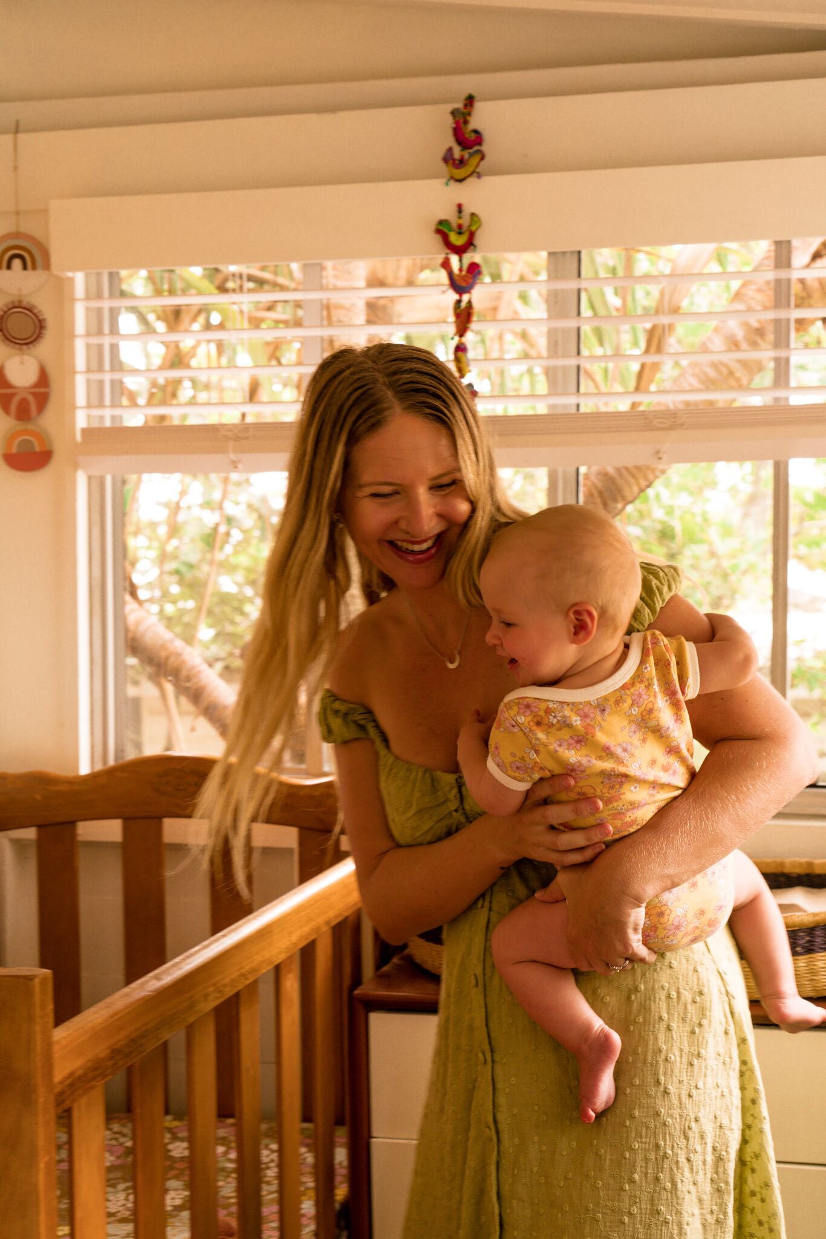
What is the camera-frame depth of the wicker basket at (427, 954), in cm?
196.4
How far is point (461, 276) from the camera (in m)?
2.307
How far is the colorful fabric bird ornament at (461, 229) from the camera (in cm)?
231.6
